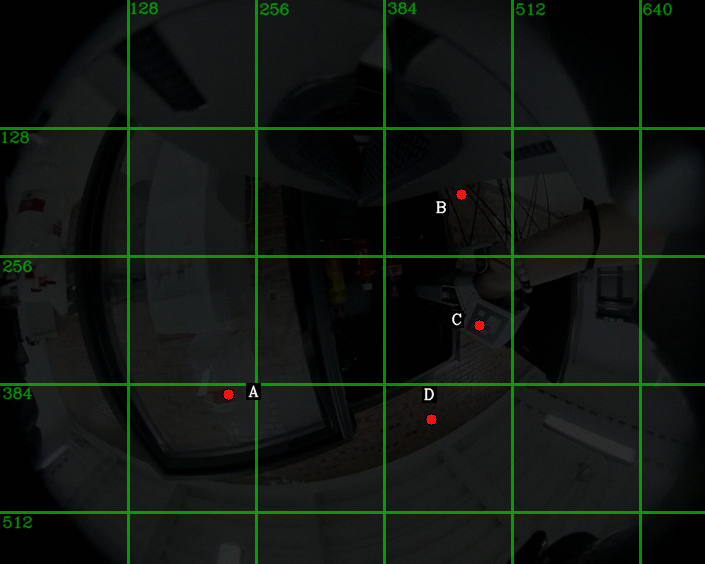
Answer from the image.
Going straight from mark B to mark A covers 1733 millimetres.
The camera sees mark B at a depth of 1146 millimetres.
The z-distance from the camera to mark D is 1149 millimetres.
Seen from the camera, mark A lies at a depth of 192 millimetres.
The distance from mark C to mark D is 1525 millimetres.
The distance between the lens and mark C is 212 millimetres.
